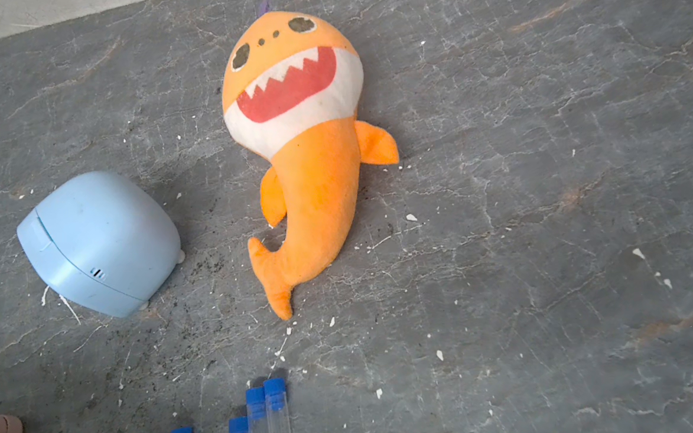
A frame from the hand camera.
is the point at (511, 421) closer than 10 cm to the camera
No.
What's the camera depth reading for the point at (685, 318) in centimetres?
24.5 cm.
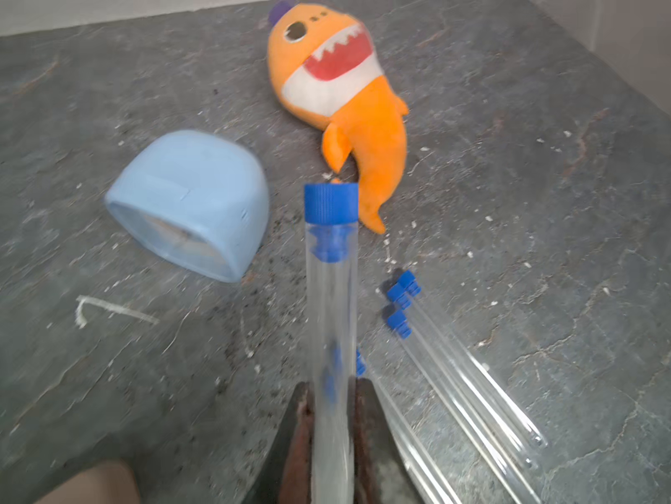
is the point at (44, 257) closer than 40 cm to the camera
Yes.
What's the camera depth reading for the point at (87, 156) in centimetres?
28.7 cm.
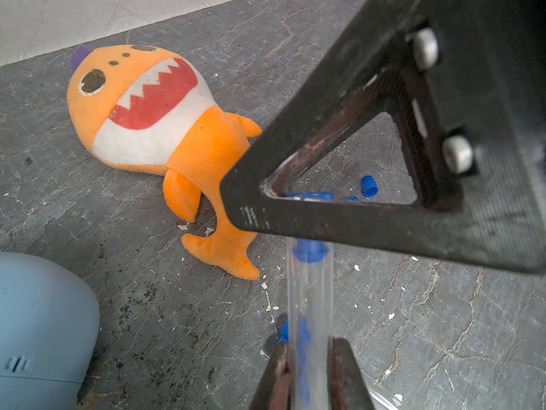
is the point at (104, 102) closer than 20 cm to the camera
No.
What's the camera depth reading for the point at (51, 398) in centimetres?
16.5 cm.
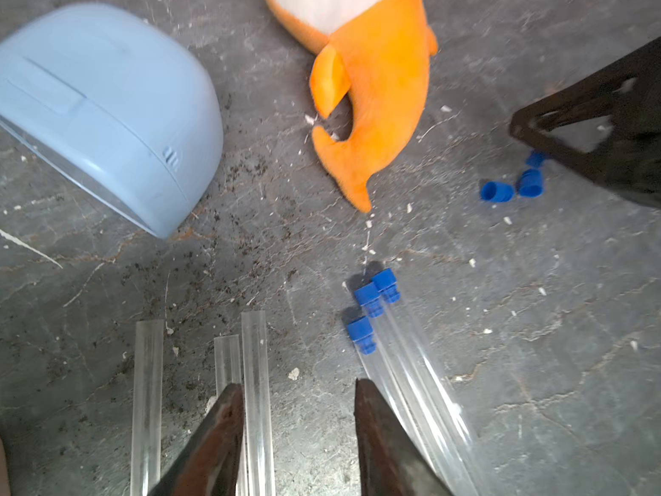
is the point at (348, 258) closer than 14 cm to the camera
No.
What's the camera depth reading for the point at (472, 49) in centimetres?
29.4 cm.
